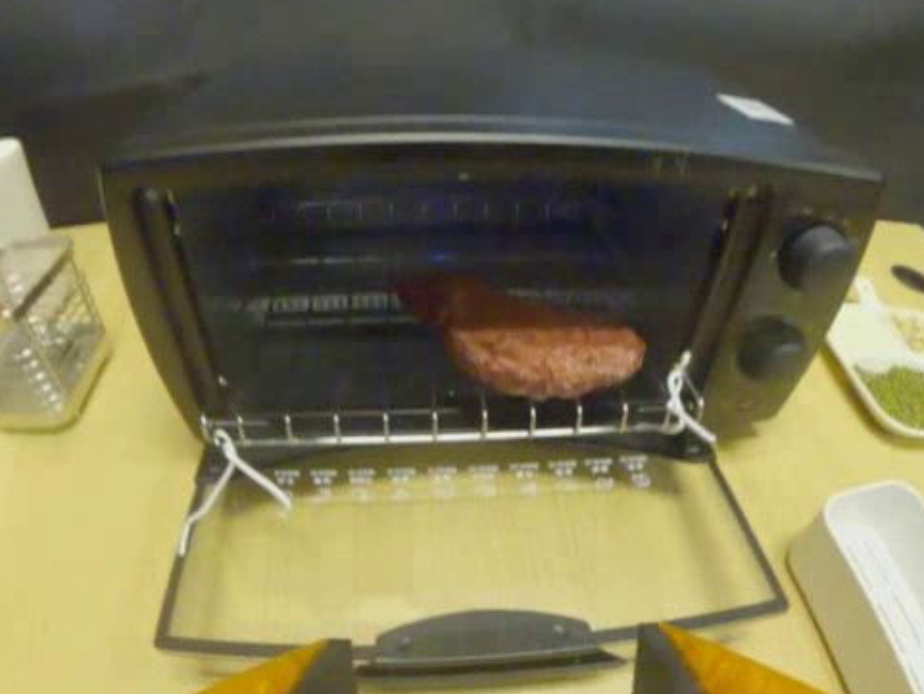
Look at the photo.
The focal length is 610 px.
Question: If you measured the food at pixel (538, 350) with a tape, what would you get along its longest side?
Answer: Roughly 11.6 cm

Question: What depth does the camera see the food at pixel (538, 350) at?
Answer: Roughly 29.9 cm

